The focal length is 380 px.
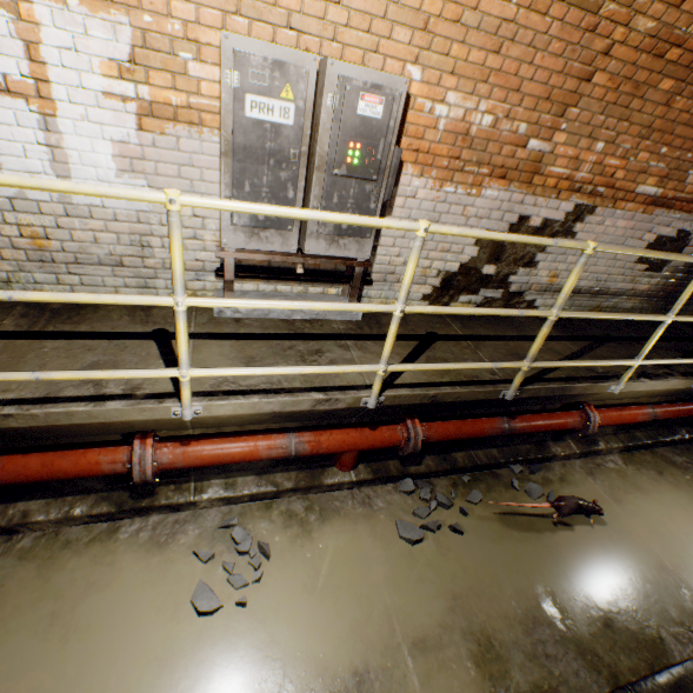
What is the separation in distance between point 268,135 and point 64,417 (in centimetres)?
217

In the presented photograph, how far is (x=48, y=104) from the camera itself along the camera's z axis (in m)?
2.41

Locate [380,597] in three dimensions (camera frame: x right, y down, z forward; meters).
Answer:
(0.23, 1.69, 2.52)

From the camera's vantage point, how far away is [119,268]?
309 cm

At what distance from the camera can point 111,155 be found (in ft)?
8.70

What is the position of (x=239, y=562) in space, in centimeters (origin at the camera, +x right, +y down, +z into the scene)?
(-73, 147, 254)

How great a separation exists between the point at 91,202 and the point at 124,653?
290 cm

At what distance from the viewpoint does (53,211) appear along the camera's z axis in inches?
108

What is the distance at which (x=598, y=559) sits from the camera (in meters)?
3.05

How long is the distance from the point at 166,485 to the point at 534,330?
154 inches

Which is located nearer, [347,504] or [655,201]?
[347,504]

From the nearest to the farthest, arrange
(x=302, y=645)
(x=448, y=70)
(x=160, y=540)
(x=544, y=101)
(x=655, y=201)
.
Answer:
1. (x=302, y=645)
2. (x=160, y=540)
3. (x=448, y=70)
4. (x=544, y=101)
5. (x=655, y=201)

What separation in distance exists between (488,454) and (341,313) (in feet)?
6.51

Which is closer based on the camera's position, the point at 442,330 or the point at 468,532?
the point at 468,532

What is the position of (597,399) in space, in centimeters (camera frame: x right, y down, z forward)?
(263, 56, 394)

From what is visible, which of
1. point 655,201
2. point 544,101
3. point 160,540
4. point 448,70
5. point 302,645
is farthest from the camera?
point 655,201

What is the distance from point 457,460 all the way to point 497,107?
3.07 metres

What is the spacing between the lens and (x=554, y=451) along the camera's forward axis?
3.88 meters

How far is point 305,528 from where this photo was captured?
283 cm

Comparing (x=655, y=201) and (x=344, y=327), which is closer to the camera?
(x=344, y=327)

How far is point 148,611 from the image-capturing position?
223cm

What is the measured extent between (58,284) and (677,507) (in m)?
6.00

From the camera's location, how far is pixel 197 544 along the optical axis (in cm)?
260
